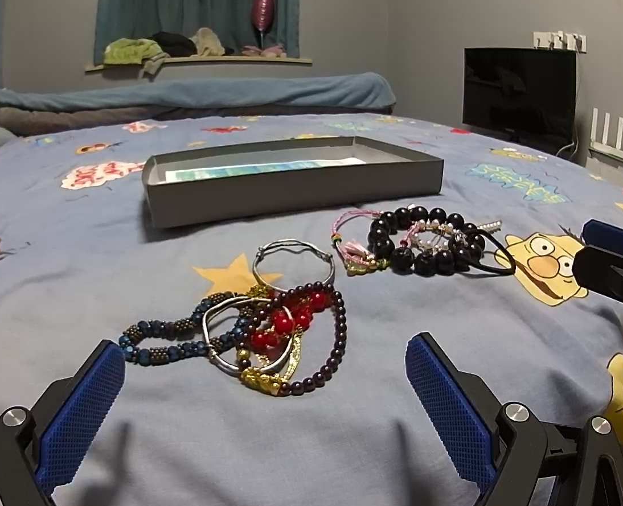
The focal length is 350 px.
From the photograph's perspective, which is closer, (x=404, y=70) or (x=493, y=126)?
(x=493, y=126)

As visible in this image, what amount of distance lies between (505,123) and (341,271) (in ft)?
5.687

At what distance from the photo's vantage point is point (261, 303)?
18.5 centimetres

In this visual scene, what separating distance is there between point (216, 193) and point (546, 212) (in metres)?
0.343

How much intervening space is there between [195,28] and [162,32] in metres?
0.374

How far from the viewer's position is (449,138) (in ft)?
2.619

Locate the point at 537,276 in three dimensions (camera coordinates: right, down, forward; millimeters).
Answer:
(175, 19, 230)

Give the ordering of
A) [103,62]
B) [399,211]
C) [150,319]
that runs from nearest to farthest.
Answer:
[150,319]
[399,211]
[103,62]

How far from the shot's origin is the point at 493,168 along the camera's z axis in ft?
1.601

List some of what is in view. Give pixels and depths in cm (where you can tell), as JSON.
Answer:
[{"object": "grey box", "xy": [294, 197], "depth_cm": 29.0}, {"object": "silver bangle", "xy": [292, 260]}, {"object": "blue beaded strand", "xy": [163, 339]}]

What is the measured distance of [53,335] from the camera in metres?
0.137

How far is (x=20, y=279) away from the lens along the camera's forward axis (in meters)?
0.163

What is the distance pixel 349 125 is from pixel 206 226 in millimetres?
785

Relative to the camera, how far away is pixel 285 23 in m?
2.245

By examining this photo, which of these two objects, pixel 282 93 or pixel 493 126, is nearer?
pixel 282 93

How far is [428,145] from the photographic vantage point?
0.676m

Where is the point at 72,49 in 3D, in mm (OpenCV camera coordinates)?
(-1565, -1384, 1655)

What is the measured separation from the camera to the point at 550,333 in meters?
0.173
